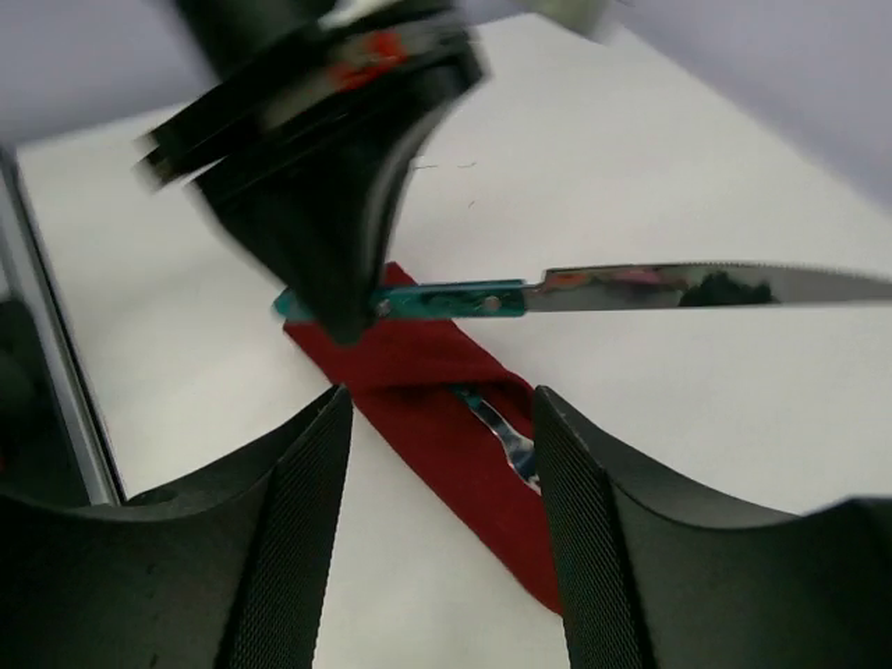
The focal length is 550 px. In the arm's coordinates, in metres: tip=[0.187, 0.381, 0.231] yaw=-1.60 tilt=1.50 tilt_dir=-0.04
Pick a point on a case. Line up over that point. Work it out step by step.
Case: at (434, 404)
Spot straight below the gripper: (405, 575)
Error right in the image ≈ 0.012 m
Error up in the image ≈ 0.097 m
Image right, in the arm's axes = (cos(yaw), sin(yaw)) = (cos(-1.60), sin(-1.60)) = (-0.029, -1.000)
Image up, in the arm's axes = (-sin(yaw), cos(yaw)) = (1.000, -0.029)
Move = error right × image right + error up × image up = 0.012 × (-0.029, -1.000) + 0.097 × (1.000, -0.029) = (0.097, -0.015) m
Target = tip + move = (0.187, 0.381) + (0.097, -0.015) = (0.284, 0.366) m
Distance to move = √(0.097² + (-0.015)²) = 0.098 m
Lined up already (within 0.02 m)? 0.098 ≥ 0.02, so no
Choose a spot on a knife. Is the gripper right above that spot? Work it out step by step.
Knife: at (669, 286)
Spot straight below the gripper: (405, 575)
Error right in the image ≈ 0.066 m
Error up in the image ≈ 0.032 m
Image right, in the arm's axes = (cos(yaw), sin(yaw)) = (cos(-1.60), sin(-1.60)) = (-0.029, -1.000)
Image up, in the arm's axes = (-sin(yaw), cos(yaw)) = (1.000, -0.029)
Move = error right × image right + error up × image up = 0.066 × (-0.029, -1.000) + 0.032 × (1.000, -0.029) = (0.030, -0.067) m
Target = tip + move = (0.187, 0.381) + (0.030, -0.067) = (0.217, 0.314) m
Distance to move = √(0.030² + (-0.067)²) = 0.073 m
Lined up (within 0.02 m)? 0.073 ≥ 0.02, so no
